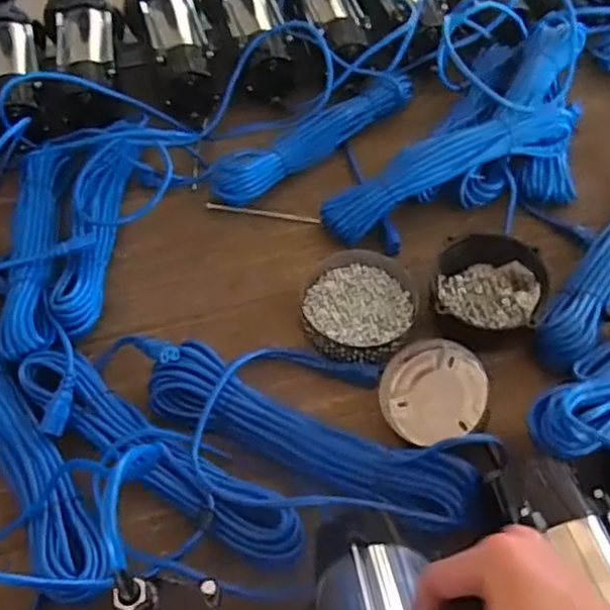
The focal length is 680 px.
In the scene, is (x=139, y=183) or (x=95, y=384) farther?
(x=139, y=183)

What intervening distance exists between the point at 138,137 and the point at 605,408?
0.655 metres

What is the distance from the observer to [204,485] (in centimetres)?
64.5

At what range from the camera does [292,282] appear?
80.3 centimetres

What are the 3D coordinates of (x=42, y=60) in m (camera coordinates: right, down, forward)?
(-0.414, -0.387, 1.055)

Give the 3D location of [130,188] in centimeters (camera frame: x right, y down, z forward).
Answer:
(-24.2, -16.2, 93.4)

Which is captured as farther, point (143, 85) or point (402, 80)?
point (143, 85)

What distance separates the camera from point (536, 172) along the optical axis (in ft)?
2.955

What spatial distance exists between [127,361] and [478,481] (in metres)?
0.385

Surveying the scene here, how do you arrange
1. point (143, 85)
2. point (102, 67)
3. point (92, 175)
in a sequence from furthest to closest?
point (143, 85) > point (102, 67) > point (92, 175)

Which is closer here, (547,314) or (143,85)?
(547,314)

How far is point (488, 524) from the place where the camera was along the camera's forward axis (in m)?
0.623

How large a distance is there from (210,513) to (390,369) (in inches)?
9.23

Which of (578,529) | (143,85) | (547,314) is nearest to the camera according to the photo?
(578,529)

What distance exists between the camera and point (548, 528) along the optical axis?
587mm

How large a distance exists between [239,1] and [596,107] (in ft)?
1.915

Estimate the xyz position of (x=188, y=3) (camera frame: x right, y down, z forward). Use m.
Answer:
(-0.189, -0.488, 1.084)

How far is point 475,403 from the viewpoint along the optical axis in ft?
2.249

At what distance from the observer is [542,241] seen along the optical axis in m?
0.900

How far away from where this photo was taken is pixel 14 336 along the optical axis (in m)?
0.742

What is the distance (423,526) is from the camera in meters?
0.637

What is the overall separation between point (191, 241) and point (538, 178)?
0.467 meters

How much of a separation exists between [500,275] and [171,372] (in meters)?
0.402
